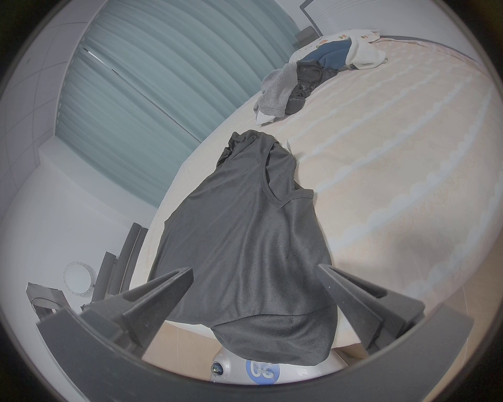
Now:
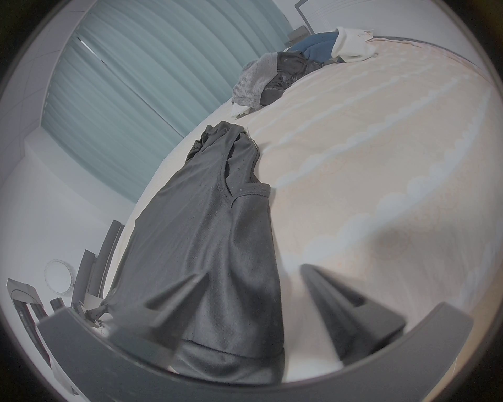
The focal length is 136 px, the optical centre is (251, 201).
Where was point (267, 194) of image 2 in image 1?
[311, 197]
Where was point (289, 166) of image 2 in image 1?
[324, 174]
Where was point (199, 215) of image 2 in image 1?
[249, 214]
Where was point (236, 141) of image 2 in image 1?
[272, 150]
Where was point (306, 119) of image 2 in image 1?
[333, 133]
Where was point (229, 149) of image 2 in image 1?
[266, 157]
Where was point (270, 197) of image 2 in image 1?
[314, 199]
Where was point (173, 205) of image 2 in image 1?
[213, 207]
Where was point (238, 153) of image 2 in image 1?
[275, 162]
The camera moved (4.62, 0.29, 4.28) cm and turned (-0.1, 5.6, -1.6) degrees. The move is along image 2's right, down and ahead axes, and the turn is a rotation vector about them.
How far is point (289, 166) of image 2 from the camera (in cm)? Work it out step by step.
Match in image 1: (324, 174)
Lens distortion: too large to triangulate
Estimated depth ≈ 14.3 cm
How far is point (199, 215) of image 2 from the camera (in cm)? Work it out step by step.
Match in image 1: (249, 214)
Lens distortion: small
Corrected for the turn = (249, 214) rotated by (0.1, -5.6, 1.6) degrees = (235, 214)
Shift in x = 235 − 199 = 36 px
Pixels from centre = 235 − 251 = -16 px
Depth = (focal length × move right − pixels from centre × move ahead) ÷ shift = (136 × 4.62 − (-16) × 4.28) ÷ 36 = (628.32 − (-68.48)) ÷ 36 = 696.8 ÷ 36 = 19.4 cm
